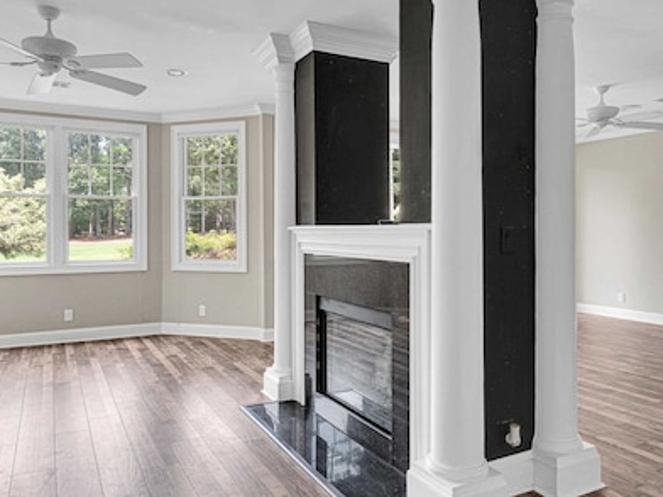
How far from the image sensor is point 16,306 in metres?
6.32

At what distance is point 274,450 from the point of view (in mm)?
3414

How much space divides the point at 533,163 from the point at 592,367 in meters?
3.31

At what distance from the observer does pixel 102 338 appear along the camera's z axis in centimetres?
673

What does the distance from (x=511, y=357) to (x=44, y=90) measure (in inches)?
151

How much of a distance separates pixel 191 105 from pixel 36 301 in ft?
9.53

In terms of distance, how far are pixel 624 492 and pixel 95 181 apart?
20.2 ft

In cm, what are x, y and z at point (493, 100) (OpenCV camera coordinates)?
(79, -73, 274)

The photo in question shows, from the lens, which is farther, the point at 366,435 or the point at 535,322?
the point at 366,435

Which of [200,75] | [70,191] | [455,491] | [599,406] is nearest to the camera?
[455,491]

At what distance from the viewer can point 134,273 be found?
693 cm

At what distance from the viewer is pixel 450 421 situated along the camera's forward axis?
100 inches

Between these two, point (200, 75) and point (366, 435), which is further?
point (200, 75)

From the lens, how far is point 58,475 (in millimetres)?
3061

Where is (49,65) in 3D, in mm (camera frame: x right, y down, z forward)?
(-1886, -1229, 3701)

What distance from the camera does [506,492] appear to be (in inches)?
103

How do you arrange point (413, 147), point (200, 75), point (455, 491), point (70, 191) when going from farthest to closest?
point (70, 191)
point (200, 75)
point (413, 147)
point (455, 491)

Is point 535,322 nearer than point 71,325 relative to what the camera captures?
Yes

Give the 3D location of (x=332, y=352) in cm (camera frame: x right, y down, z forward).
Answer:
(0, 74, 401)

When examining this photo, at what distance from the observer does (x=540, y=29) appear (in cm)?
283

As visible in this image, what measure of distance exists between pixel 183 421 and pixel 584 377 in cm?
347

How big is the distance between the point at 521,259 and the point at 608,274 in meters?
6.45

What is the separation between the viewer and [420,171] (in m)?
2.97
